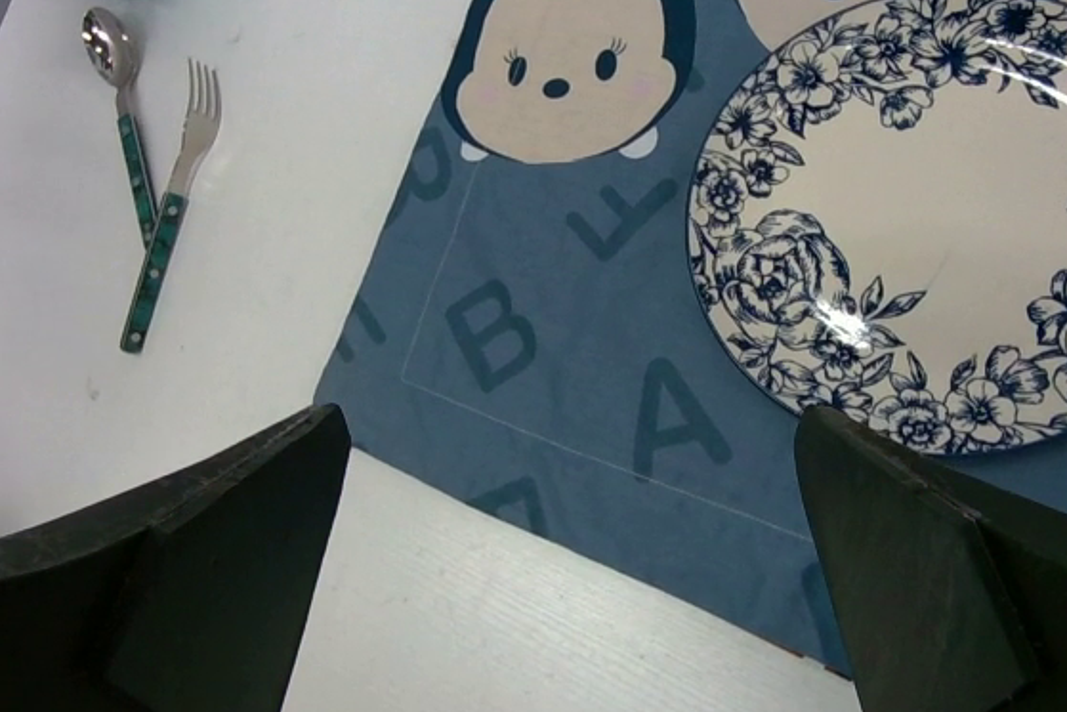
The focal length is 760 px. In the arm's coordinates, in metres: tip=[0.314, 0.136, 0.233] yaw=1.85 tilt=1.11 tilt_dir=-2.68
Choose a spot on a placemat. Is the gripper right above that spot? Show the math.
Placemat: at (527, 361)
Where the gripper would land: (740, 453)
Error right in the picture: about -0.111 m
Error up in the picture: about 0.051 m
Picture right, in the arm's axes = (cos(yaw), sin(yaw)) = (cos(1.85), sin(1.85)) = (-0.276, 0.961)
Picture up, in the arm's axes = (-sin(yaw), cos(yaw)) = (-0.961, -0.276)
Move = error right * picture right + error up * picture up = -0.111 * (-0.276, 0.961) + 0.051 * (-0.961, -0.276) = (-0.018, -0.121) m
Target = tip + move = (0.314, 0.136) + (-0.018, -0.121) = (0.296, 0.015) m
Length of the move = sqrt((-0.018)^2 + (-0.121)^2) = 0.122 m
Lined up (within 0.02 m)? 0.122 >= 0.02, so no
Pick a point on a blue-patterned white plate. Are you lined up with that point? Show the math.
Blue-patterned white plate: at (936, 237)
Where the gripper would land: (740, 453)
Error right in the picture: about 0.094 m
Error up in the picture: about 0.095 m
Picture right, in the arm's axes = (cos(yaw), sin(yaw)) = (cos(1.85), sin(1.85)) = (-0.276, 0.961)
Picture up, in the arm's axes = (-sin(yaw), cos(yaw)) = (-0.961, -0.276)
Move = error right * picture right + error up * picture up = 0.094 * (-0.276, 0.961) + 0.095 * (-0.961, -0.276) = (-0.117, 0.064) m
Target = tip + move = (0.314, 0.136) + (-0.117, 0.064) = (0.197, 0.200) m
Length of the move = sqrt((-0.117)^2 + 0.064^2) = 0.133 m
Lined up (within 0.02 m)? 0.133 >= 0.02, so no
